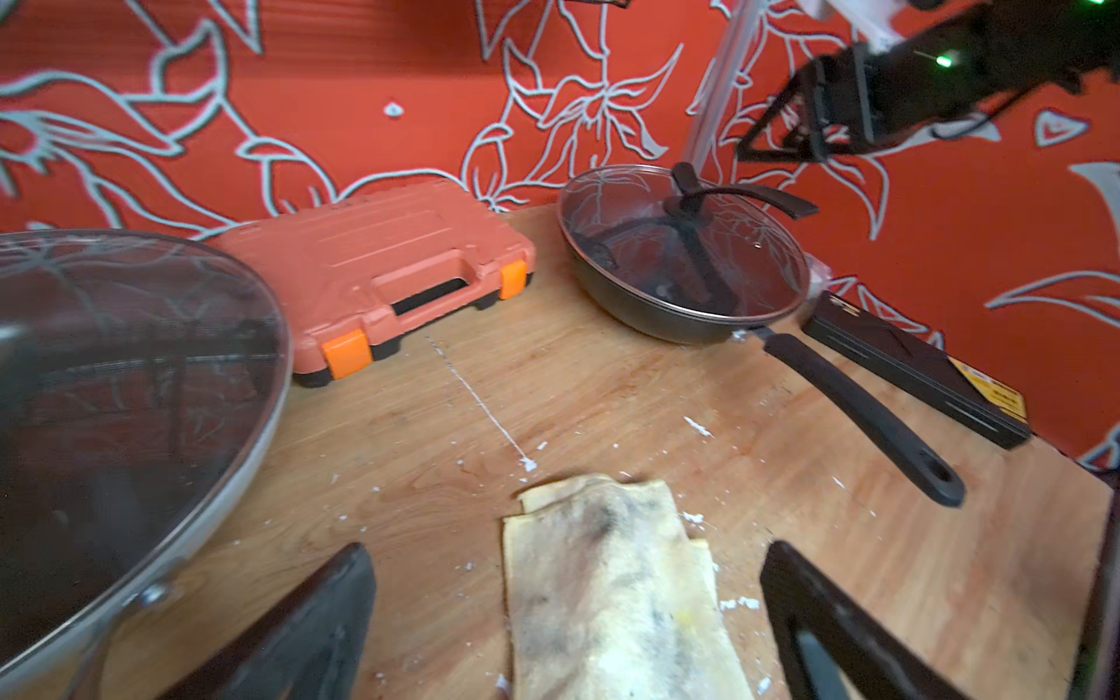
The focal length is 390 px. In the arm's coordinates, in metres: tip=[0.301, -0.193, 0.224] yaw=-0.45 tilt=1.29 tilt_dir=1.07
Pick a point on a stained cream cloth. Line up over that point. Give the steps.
Stained cream cloth: pixel (611, 582)
Where the gripper would land: (515, 696)
Offset right in the image ≈ 0.057 m
Offset up in the image ≈ 0.051 m
Image right, in the arm's axes = (cos(yaw), sin(yaw)) = (cos(-0.45), sin(-0.45)) = (0.900, -0.435)
Image up, in the arm's axes = (-sin(yaw), cos(yaw)) = (0.435, 0.900)
Move = offset right × image right + offset up × image up = 0.057 × (0.900, -0.435) + 0.051 × (0.435, 0.900) = (0.073, 0.021) m
Goal = tip + move = (0.301, -0.193) + (0.073, 0.021) = (0.374, -0.172) m
Distance to move = √(0.073² + 0.021²) = 0.076 m
Already lined up (within 0.02 m)? 0.076 ≥ 0.02, so no
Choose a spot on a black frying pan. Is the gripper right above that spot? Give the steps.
Black frying pan: pixel (636, 310)
Where the gripper would land: (515, 696)
Offset right in the image ≈ 0.096 m
Offset up in the image ≈ 0.280 m
Image right, in the arm's axes = (cos(yaw), sin(yaw)) = (cos(-0.45), sin(-0.45)) = (0.900, -0.435)
Image up, in the arm's axes = (-sin(yaw), cos(yaw)) = (0.435, 0.900)
Move = offset right × image right + offset up × image up = 0.096 × (0.900, -0.435) + 0.280 × (0.435, 0.900) = (0.208, 0.210) m
Goal = tip + move = (0.301, -0.193) + (0.208, 0.210) = (0.509, 0.017) m
Distance to move = √(0.208² + 0.210²) = 0.296 m
Lined up (within 0.02 m)? 0.296 ≥ 0.02, so no
